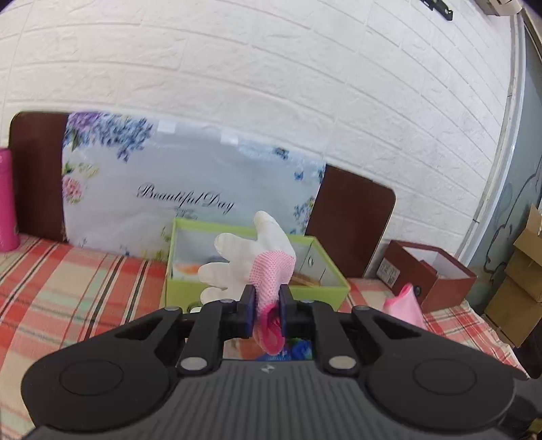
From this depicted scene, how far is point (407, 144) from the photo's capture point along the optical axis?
0.50 meters

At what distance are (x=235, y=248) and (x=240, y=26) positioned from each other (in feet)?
1.27

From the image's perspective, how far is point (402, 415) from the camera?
0.04 m

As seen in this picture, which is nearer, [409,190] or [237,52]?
[237,52]

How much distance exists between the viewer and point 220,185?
0.42 m

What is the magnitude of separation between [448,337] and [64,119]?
91.8 centimetres

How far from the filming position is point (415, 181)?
0.56 meters

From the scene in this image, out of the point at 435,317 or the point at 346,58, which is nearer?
the point at 346,58

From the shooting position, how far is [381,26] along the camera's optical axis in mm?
360

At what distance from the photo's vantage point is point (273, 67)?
1.219ft

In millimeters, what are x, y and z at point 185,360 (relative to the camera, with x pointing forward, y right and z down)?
(60, -23, 37)

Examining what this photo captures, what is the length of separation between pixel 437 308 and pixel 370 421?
66.6 cm

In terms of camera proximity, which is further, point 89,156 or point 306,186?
point 306,186

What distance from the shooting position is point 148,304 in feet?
1.11

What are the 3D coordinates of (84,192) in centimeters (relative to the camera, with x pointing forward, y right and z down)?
(35.6, -32.3, -6.5)

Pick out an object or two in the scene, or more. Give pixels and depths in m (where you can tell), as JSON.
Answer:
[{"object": "table", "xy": [67, 287], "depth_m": 0.296}, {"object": "pink bottle", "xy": [6, 199]}, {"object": "white glove", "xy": [250, 261], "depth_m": 0.165}, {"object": "brown open box", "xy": [430, 274], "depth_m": 0.465}, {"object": "open green box", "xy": [325, 291], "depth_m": 0.361}]

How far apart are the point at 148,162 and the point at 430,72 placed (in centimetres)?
65.4

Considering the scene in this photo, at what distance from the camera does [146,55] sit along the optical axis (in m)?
0.31
